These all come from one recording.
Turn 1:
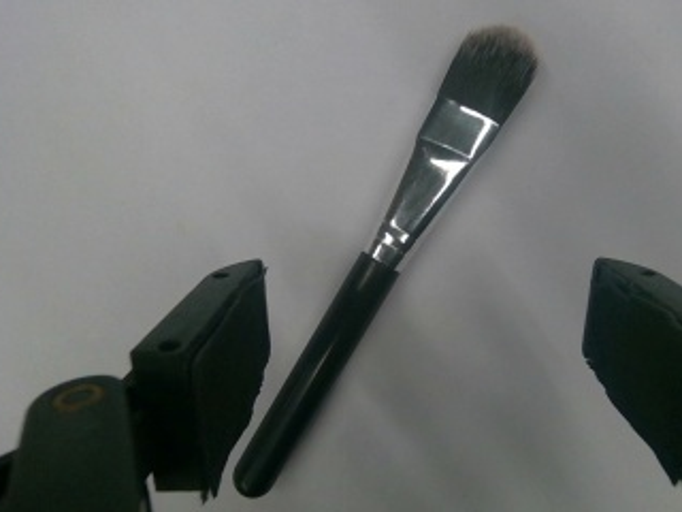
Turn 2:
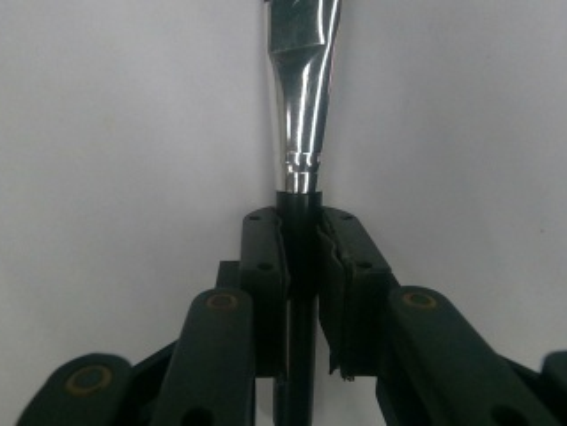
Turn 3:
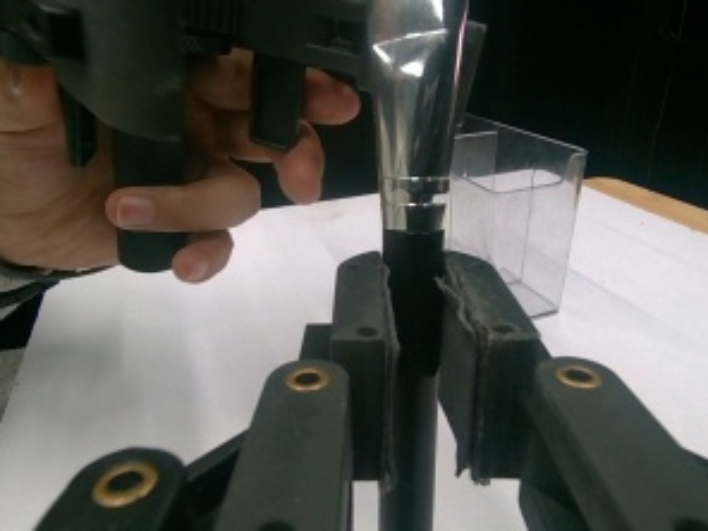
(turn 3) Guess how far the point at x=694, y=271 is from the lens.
roughly 36.5 centimeters
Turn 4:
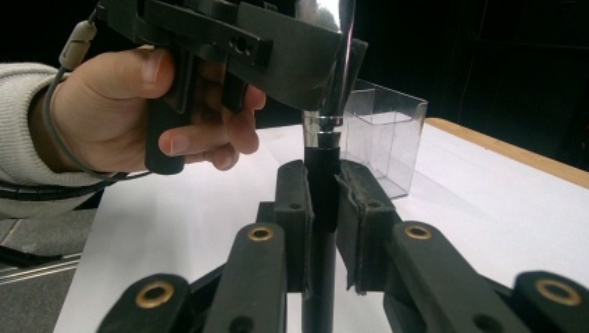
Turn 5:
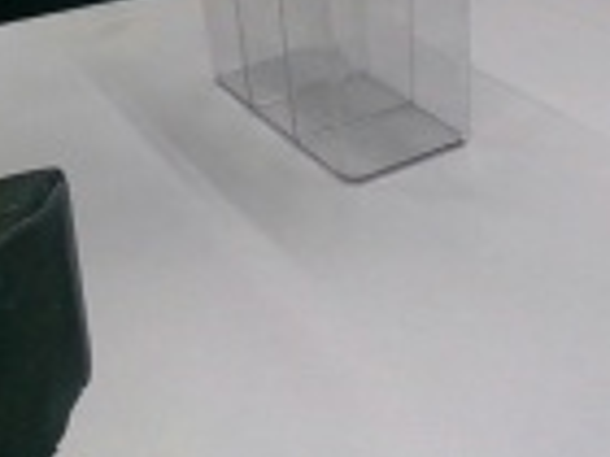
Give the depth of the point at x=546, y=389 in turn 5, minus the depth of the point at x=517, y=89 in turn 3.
-91.8 centimeters
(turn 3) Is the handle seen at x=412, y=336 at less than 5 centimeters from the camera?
no
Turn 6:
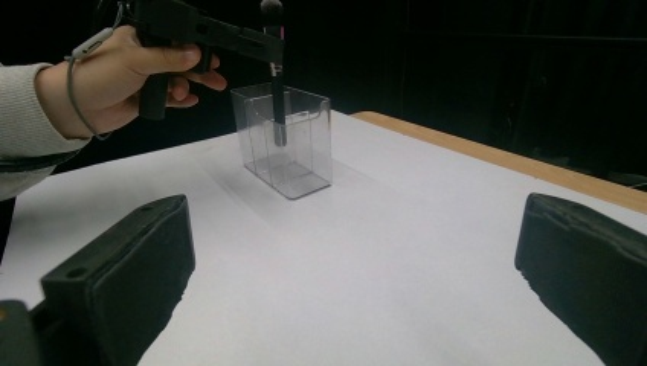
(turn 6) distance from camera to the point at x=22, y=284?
roughly 26.0 centimeters
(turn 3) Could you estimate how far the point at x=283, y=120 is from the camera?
roughly 17.9 centimeters
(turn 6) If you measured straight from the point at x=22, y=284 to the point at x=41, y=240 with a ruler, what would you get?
roughly 6.6 centimeters
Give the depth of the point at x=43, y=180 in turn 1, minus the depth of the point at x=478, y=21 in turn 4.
-108.8 centimeters
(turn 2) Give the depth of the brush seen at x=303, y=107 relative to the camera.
roughly 8.3 centimeters
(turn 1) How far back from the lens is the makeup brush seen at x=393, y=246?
roughly 12.4 centimeters
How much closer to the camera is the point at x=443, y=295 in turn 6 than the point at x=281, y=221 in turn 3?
23.5 centimeters
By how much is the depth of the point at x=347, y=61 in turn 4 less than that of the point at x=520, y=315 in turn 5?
21.1 centimeters
